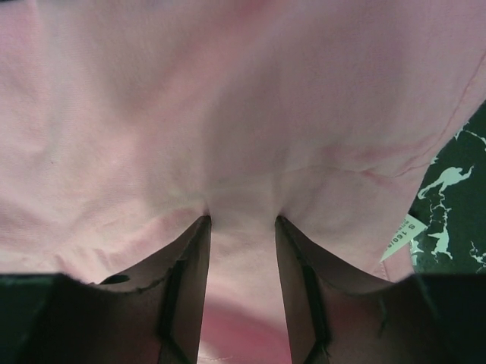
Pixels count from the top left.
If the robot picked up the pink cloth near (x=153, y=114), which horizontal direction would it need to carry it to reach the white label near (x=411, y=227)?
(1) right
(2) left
1
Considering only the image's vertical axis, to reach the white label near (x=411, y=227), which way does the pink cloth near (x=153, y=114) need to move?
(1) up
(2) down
2
